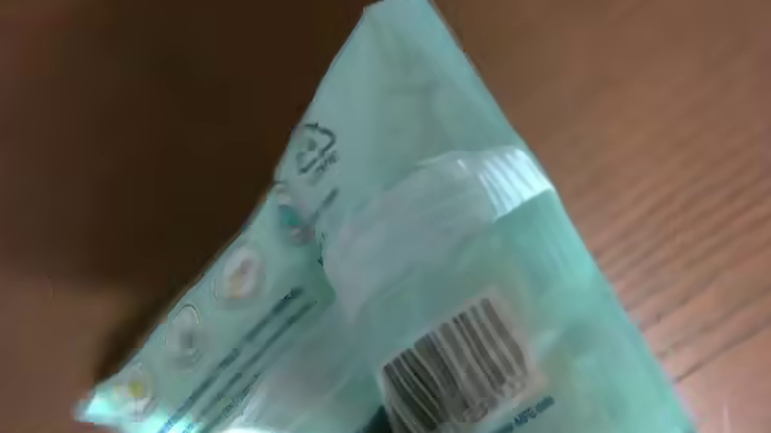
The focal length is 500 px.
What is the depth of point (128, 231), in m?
0.124
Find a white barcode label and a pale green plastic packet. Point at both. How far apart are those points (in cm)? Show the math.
White barcode label: at (450, 379), depth ≈ 7.5 cm
Pale green plastic packet: at (511, 362), depth ≈ 7.5 cm
Offset across the image ≈ 1.0 cm
Depth offset = 7.5 - 7.5 = 0.0 cm
Distance = √(offset across the image² + depth offset²) = √(1.0² + 0.0²) = 1.0 cm
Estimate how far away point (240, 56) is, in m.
0.116
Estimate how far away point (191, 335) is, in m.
0.110
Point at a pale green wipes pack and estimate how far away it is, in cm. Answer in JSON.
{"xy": [405, 293], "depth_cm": 7.8}
